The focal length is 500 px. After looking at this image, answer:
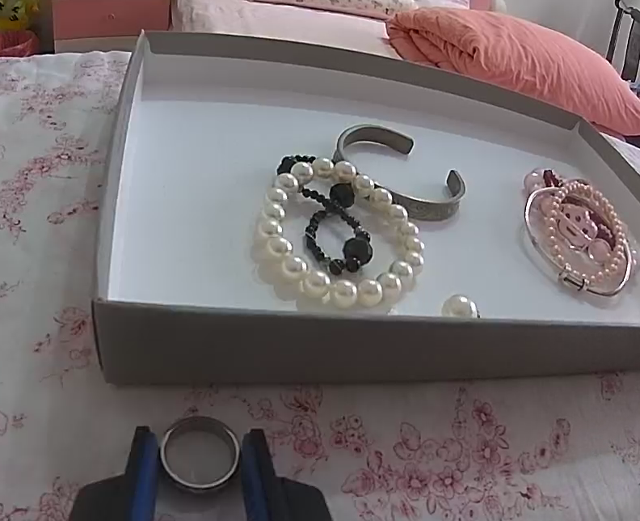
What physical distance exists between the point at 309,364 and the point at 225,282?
0.049 metres

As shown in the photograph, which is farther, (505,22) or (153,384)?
(505,22)

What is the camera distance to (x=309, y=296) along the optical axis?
0.556ft

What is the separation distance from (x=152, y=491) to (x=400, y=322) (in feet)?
0.241

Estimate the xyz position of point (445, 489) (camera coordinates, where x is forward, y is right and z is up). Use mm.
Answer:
(133, 40, -65)

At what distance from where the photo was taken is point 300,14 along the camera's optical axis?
149.7cm

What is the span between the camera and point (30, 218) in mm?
169

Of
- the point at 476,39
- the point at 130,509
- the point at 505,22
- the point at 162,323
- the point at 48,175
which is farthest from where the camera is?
the point at 505,22

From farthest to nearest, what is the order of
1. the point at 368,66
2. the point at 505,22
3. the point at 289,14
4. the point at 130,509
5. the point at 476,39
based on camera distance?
the point at 289,14
the point at 505,22
the point at 476,39
the point at 368,66
the point at 130,509

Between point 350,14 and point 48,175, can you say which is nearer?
point 48,175

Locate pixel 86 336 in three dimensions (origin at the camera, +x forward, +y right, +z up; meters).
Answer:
(0.137, -0.071, -0.022)

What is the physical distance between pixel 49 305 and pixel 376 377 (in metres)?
0.106

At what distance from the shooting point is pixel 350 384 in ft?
0.491

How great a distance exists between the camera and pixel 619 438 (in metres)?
0.166

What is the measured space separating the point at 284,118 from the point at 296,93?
0.096ft

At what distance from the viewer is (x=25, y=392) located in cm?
11.8

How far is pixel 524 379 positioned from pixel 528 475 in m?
0.038

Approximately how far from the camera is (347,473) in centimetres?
12.9

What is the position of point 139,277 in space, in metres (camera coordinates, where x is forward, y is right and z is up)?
(0.159, -0.060, -0.005)

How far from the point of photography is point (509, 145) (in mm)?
325

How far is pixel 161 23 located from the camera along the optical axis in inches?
63.94

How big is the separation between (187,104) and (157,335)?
0.176 metres

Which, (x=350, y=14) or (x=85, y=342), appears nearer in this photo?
(x=85, y=342)
